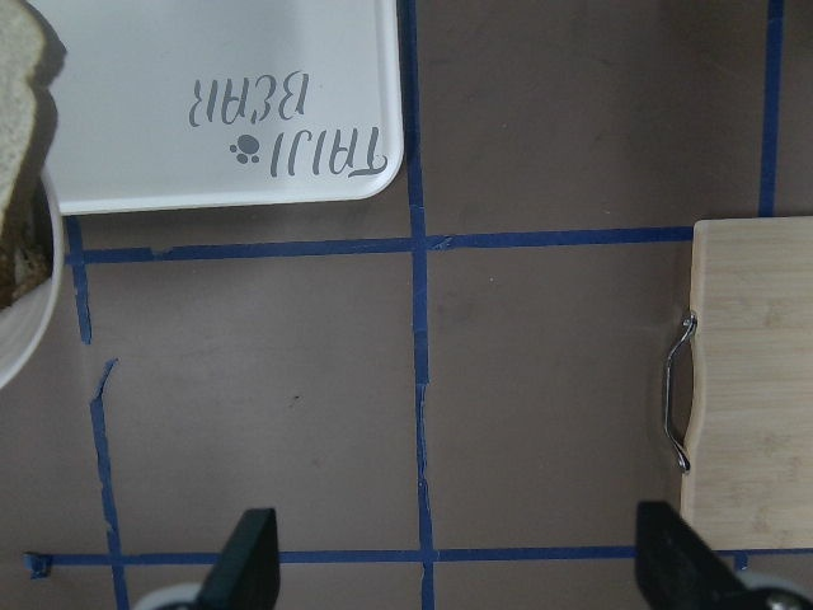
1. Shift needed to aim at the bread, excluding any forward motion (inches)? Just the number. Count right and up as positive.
[-6.5, 6.1]
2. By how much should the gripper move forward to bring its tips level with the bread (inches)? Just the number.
3.6
